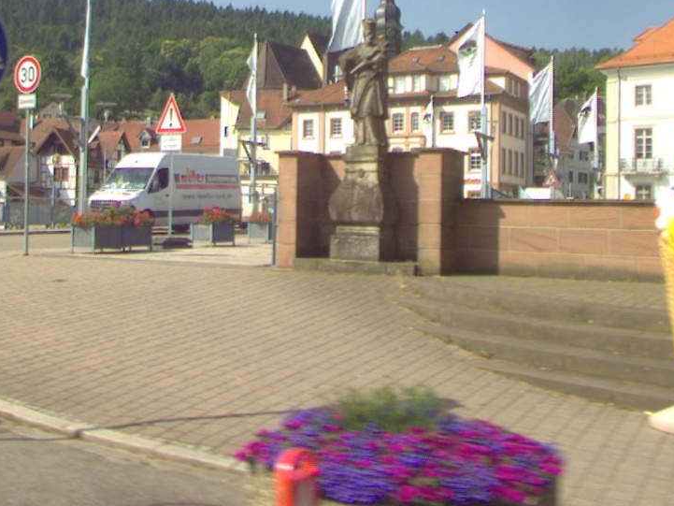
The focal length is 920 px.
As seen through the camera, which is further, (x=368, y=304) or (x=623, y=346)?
(x=368, y=304)

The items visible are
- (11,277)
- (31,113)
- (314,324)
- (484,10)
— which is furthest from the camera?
(484,10)

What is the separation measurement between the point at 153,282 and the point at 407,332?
12.4ft

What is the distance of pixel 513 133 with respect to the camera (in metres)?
81.7

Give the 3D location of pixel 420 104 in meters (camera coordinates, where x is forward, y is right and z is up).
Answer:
(79.74, 6.91, 12.25)

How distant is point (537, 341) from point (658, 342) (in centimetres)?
110

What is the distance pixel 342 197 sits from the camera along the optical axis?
12.9 m

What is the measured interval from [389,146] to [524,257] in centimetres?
231

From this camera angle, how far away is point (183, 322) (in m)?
9.31

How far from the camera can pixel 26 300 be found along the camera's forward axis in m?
10.3

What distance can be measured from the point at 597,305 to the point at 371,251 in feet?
13.5

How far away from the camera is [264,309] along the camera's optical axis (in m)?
10.1

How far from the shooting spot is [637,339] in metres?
8.17

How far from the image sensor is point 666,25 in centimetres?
6539

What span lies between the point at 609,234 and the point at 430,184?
2224 mm

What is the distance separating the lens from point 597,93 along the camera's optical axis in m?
60.9

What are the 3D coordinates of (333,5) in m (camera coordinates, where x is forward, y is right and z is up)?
(27.54, -0.14, 7.18)

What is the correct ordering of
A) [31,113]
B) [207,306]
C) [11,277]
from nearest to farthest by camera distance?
1. [207,306]
2. [11,277]
3. [31,113]

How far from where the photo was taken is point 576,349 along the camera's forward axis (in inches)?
330

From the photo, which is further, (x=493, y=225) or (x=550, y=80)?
(x=550, y=80)

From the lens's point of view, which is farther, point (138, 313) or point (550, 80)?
point (550, 80)

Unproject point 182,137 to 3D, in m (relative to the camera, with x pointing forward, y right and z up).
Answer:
(17.97, -3.09, 2.21)

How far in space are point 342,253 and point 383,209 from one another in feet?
2.73
